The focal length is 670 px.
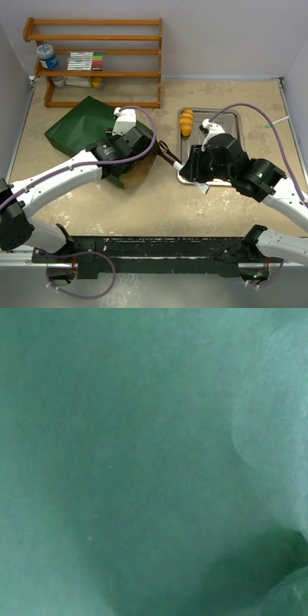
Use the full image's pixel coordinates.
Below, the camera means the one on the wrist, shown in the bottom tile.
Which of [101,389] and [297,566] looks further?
[101,389]

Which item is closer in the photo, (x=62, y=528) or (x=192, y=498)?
(x=192, y=498)

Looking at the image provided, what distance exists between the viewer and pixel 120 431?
0.721 feet

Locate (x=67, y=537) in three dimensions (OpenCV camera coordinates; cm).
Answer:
(-2.8, 2.5, 22.7)

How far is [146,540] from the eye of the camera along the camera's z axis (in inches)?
8.32

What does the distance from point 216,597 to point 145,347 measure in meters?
0.081

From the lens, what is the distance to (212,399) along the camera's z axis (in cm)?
20.4

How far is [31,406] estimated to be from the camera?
0.237 meters

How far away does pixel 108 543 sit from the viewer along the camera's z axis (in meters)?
0.219

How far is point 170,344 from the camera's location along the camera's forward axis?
213mm

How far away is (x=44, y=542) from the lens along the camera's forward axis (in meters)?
0.231

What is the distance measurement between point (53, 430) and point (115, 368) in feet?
0.101

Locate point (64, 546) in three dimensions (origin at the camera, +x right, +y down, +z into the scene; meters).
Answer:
(-0.029, 0.029, 0.227)

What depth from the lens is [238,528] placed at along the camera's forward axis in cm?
19.6

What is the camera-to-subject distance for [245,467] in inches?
7.76

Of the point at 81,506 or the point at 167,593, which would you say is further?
the point at 81,506

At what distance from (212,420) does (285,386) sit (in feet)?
0.082

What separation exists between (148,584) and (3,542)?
5.8 centimetres

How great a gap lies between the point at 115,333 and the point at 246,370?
47 millimetres

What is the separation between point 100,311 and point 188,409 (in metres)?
0.046

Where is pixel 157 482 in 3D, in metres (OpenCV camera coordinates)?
(0.002, 0.007, 0.211)
